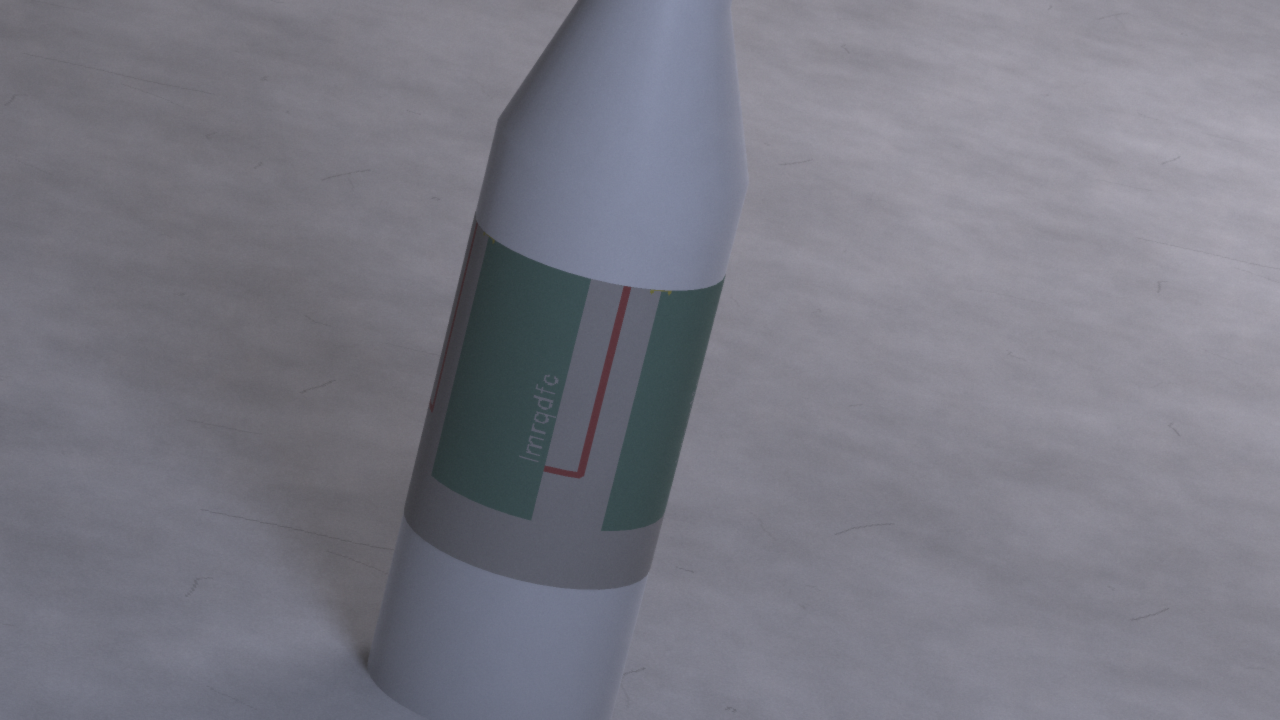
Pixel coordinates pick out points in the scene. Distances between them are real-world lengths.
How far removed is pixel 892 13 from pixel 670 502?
0.625 m

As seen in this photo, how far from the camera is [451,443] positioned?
1.233m

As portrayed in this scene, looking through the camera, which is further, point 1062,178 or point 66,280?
point 1062,178

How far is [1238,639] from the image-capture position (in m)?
1.437

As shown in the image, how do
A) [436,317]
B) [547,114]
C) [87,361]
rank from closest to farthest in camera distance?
[547,114] → [87,361] → [436,317]

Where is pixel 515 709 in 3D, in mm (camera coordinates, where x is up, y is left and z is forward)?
(-82, 29, 1242)

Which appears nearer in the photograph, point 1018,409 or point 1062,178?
point 1018,409

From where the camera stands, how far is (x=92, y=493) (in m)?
1.334

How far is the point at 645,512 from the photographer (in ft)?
4.067

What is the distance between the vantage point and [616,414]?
1222 millimetres

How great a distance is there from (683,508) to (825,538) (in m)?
0.040

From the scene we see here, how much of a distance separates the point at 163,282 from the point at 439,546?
29.1 cm

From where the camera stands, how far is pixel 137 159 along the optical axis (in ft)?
5.293

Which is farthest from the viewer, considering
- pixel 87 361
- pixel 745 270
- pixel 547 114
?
pixel 745 270

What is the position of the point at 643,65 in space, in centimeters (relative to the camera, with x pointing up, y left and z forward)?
(6.7, -0.1, 120.3)

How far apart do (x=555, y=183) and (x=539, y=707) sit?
12.7cm

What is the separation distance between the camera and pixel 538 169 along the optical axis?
3.965 ft

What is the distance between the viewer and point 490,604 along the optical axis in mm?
1234

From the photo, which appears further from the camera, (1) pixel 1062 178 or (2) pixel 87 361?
(1) pixel 1062 178

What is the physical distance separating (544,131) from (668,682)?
0.165 m

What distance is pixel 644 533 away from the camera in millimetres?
1243

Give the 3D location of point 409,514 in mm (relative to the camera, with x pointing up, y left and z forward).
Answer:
(-36, 54, 1249)
